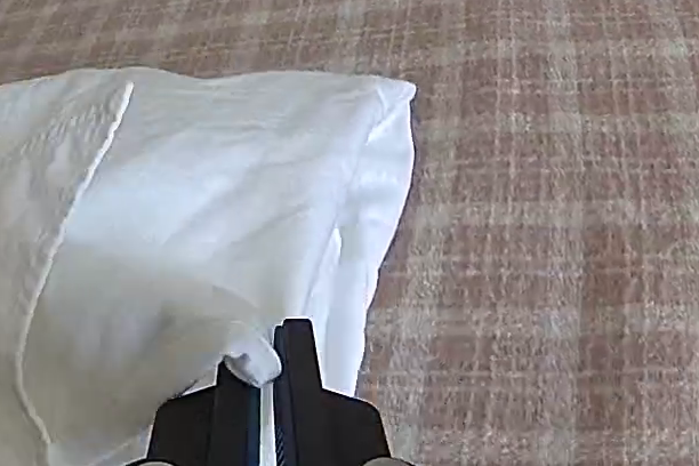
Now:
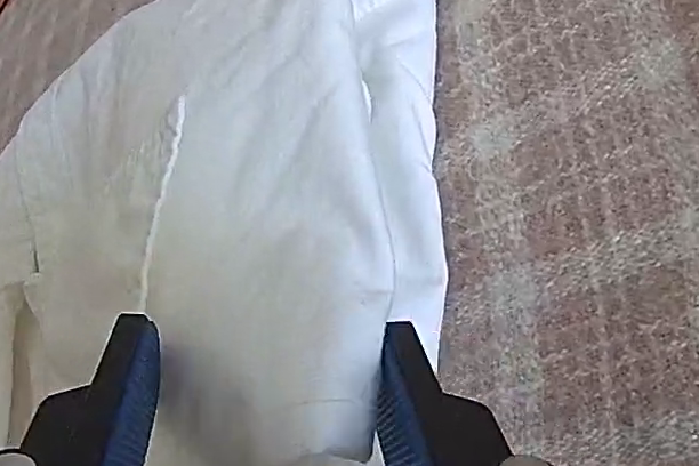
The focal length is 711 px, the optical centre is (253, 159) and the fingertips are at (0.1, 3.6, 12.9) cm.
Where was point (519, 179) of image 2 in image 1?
[428, 364]
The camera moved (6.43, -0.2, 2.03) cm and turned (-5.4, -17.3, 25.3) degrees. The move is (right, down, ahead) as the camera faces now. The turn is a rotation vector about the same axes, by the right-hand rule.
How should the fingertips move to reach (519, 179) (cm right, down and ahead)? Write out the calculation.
In image 1: (428, 364)
Lens distortion: small
Corrected for the turn = (428, 364) rotated by (5.4, 17.3, -25.3) degrees = (740, 163)
Shift in x = 740 - 519 = 221 px
Pixels from centre = 740 - 253 = 487 px
Depth = (focal length * move right - pixels from centre * move ahead) / shift = (711 * 6.43 - 487 * 2.03) / 221 = (4571.73 - 988.61) / 221 = 3583.12 / 221 = 16.2 cm
Right of the camera ~ 6.4 cm
Down from the camera ~ 0.5 cm
Offset = (right, down, depth) - fingertips = (6.4, 0.5, 16.2) - (0.1, 3.6, 12.9) = (6.3, -3.1, 3.3) cm
Between the fingers? no
